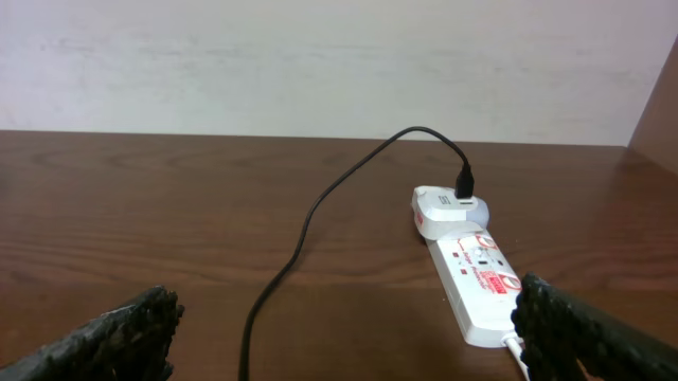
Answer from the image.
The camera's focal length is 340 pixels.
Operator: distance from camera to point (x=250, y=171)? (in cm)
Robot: 50.8 cm
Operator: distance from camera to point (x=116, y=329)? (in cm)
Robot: 7.2 cm
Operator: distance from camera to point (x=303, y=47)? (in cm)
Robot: 54.6 cm
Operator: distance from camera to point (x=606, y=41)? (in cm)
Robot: 55.2 cm
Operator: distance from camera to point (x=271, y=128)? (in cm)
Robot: 61.5 cm
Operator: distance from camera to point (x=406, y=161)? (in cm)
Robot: 55.9 cm
